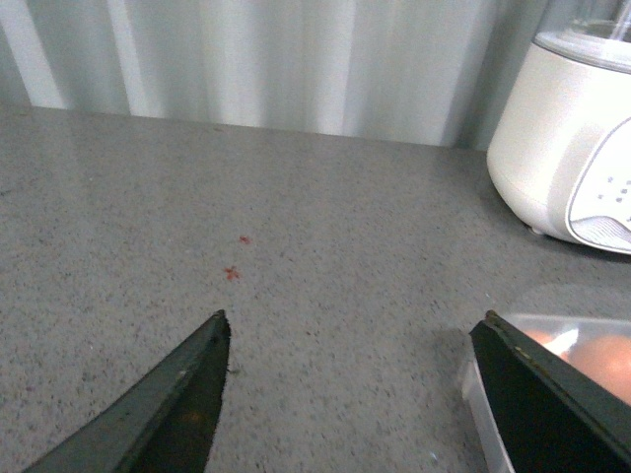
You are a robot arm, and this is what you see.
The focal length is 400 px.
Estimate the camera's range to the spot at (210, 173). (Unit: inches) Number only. 19.0
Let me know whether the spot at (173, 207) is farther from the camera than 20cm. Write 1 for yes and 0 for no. 1
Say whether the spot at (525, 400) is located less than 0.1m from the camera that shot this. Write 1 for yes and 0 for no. 1
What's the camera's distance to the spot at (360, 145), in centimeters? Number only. 60.8
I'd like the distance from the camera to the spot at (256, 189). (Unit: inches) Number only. 18.0
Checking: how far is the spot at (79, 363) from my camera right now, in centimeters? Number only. 24.4
